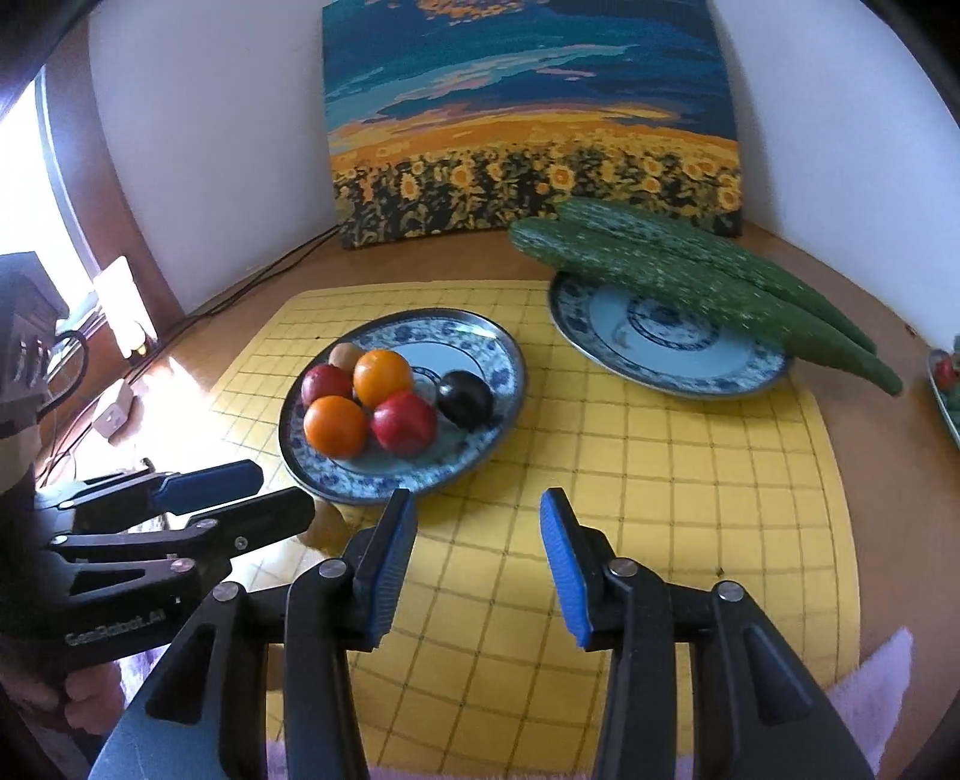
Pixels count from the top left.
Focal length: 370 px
[request] In 'the sunflower painting is ___ the camera than the tan round fruit located at 345,356', which phrase, farther from or closer to, would make the sentence right?
[reply] farther from
[request] If a radar at the camera scanned the scene, which of the red fruit located at 405,420 or the sunflower painting would give the shorter echo delay?
[reply] the red fruit
